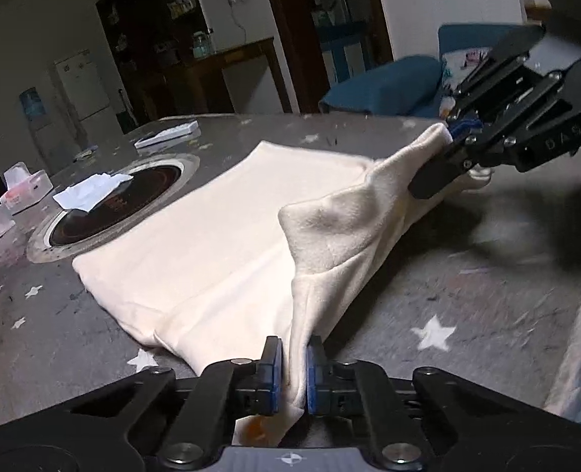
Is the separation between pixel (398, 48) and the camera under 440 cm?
yes
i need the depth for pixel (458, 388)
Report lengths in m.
roughly 0.084 m
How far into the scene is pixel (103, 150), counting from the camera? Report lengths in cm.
roughly 96.2 cm
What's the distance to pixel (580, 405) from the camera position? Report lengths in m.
roughly 0.123 m
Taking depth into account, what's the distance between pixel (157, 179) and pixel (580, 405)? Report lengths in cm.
roughly 58.3 cm
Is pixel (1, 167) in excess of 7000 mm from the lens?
no
